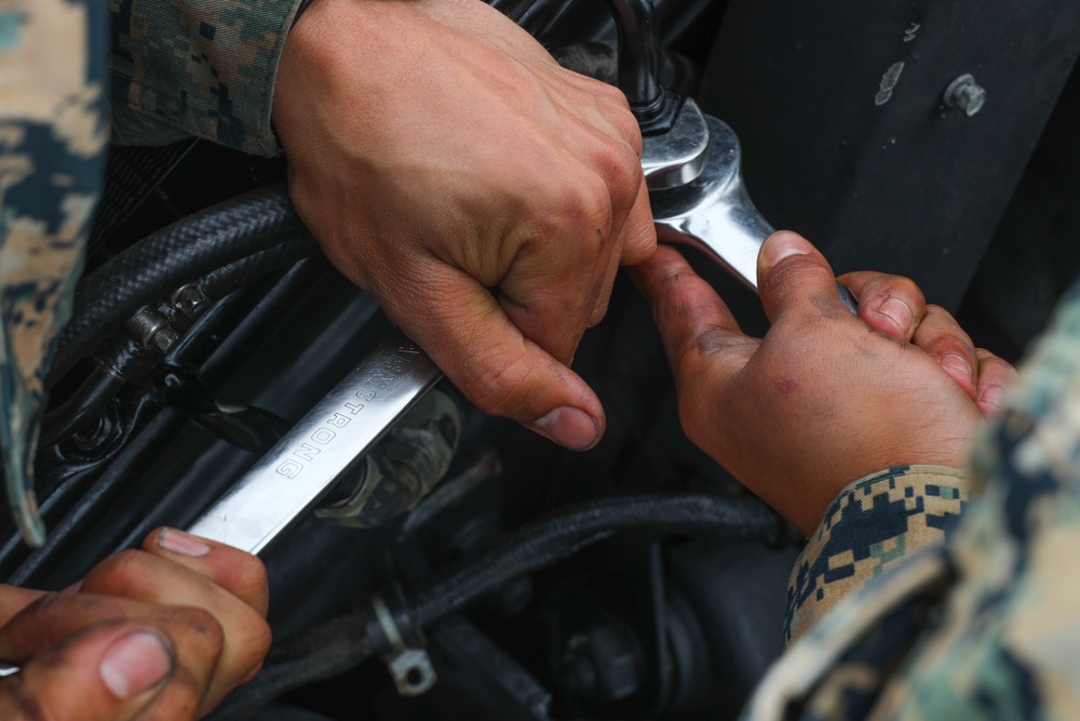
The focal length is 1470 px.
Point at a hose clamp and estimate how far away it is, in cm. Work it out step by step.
Pixel: (400, 644)
Edge pixels: (377, 596), (422, 693)
Apparent size = √((422 - 377)² + (693 - 596)²) = 107 px
Real size ≈ 4.5 cm
Distance = focal length · real size / apparent size = 1470 · 4.5 / 107 = 61.8 cm
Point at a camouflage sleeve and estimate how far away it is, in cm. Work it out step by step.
Pixel: (871, 535)
Edge pixels: (784, 624), (955, 468)
Apparent size = √((955 - 784)² + (624 - 468)²) = 231 px
Real size ≈ 6.7 cm
Distance = focal length · real size / apparent size = 1470 · 6.7 / 231 = 42.6 cm
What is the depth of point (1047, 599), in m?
0.276
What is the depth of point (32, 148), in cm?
37.1
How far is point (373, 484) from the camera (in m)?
0.541
